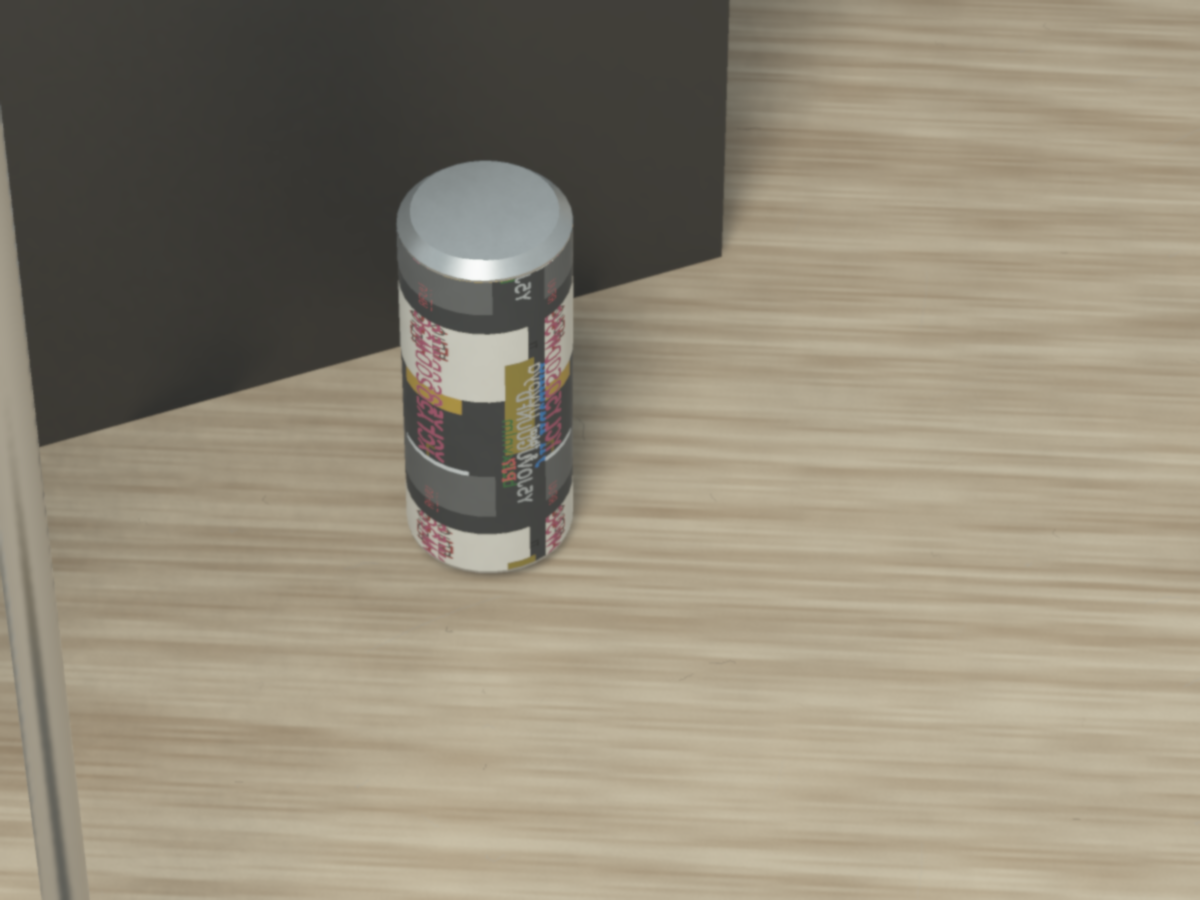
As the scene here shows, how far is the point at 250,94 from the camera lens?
1464 millimetres

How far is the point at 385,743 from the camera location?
143.9 centimetres

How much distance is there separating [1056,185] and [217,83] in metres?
0.32

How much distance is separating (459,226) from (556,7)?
114 mm

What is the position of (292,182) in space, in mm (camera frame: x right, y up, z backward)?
(-98, 85, -1495)

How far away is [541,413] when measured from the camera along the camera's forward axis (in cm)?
144.4

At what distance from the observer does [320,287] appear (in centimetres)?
153.1

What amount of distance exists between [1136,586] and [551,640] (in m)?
0.19

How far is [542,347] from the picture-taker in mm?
1424

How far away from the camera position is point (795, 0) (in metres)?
1.69

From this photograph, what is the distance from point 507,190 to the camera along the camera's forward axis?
1.42m

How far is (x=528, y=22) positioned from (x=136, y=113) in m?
0.13

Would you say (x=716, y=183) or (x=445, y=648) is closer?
(x=445, y=648)

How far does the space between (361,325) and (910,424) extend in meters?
0.18

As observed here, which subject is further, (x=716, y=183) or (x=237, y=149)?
(x=716, y=183)

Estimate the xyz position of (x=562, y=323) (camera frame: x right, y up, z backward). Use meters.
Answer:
(-0.011, 0.038, -1.428)

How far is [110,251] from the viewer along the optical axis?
58.44 inches

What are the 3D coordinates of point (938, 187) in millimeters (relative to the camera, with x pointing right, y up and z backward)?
(117, 91, -1622)

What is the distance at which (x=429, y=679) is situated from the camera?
4.783 ft

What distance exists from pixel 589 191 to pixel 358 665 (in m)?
0.19
